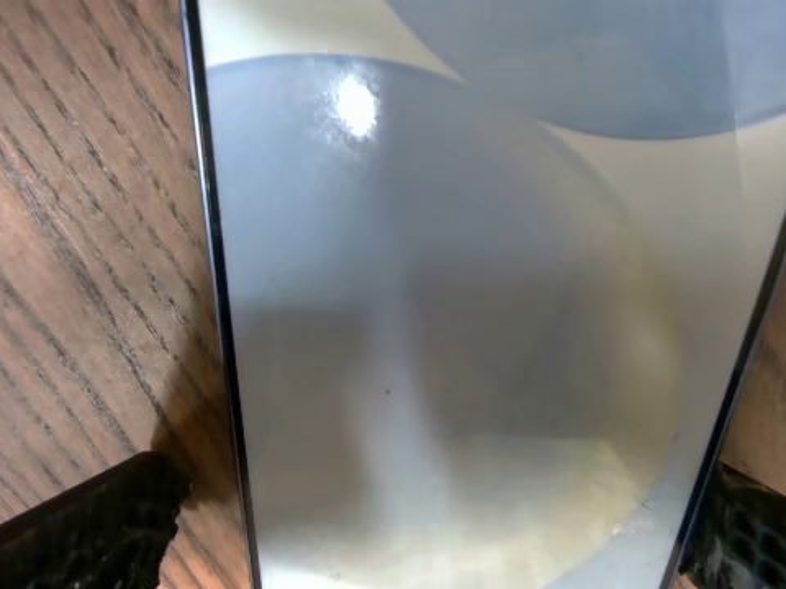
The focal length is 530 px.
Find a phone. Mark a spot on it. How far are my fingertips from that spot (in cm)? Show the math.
Where the fingertips would meet: pixel (428, 483), depth: about 9.5 cm
Phone: pixel (506, 174), depth: about 7.5 cm
Forward = object depth - fingertip depth = 7.5 - 9.5 = -2.0 cm
Right of the fingertips: about 1.1 cm
Down from the fingertips: about -5.1 cm
Total distance = sqrt(forward^2 + right^2 + down^2) = sqrt((-2.0)^2 + 1.1^2 + (-5.1)^2) = 5.6 cm
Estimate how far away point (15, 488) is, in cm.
10.1
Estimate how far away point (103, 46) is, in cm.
7.0
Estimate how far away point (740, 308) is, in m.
0.083
